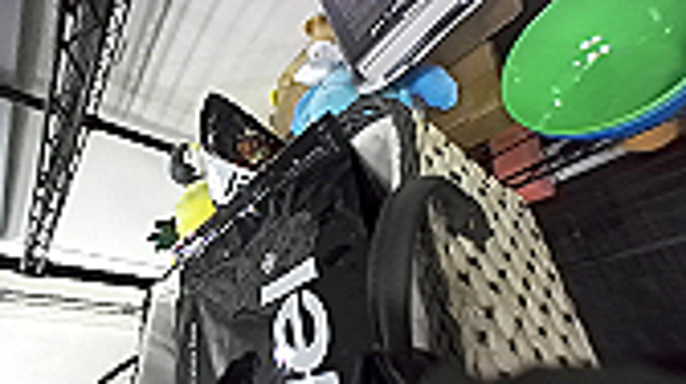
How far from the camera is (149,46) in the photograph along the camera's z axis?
691 millimetres

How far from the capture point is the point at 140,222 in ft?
4.958

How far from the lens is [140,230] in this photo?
1.574m

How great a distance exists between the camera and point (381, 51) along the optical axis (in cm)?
35.4

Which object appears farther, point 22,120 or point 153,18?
point 22,120

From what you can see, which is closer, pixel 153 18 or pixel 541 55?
pixel 541 55

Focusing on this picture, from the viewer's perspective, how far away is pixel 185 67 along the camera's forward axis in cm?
72.6

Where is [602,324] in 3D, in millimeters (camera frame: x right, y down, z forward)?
(562, 270, 738)

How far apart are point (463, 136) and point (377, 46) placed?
14.9 cm

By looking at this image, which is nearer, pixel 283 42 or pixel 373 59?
pixel 373 59

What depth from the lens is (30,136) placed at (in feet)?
2.745

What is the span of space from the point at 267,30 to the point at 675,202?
0.879 m

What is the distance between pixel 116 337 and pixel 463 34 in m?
2.951

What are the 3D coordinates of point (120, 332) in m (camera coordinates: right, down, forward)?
(-1.520, 0.984, 2.535)

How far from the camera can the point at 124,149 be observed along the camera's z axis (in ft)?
3.497

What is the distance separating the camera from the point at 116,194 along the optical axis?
129.2 cm

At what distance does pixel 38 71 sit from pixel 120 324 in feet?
7.921
